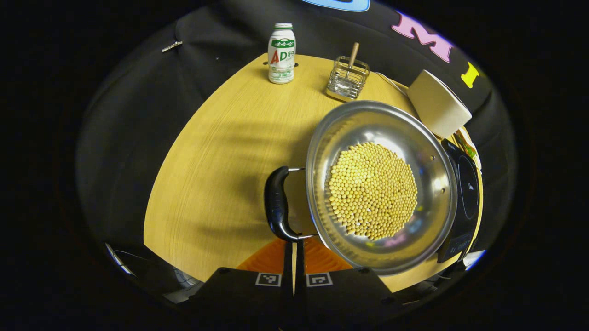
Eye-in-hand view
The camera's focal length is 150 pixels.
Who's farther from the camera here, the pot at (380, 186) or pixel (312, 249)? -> The pot at (380, 186) is further away.
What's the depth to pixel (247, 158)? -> It's roughly 8.7 in from the lens.
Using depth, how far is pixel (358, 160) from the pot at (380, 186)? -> About 2.5 in.
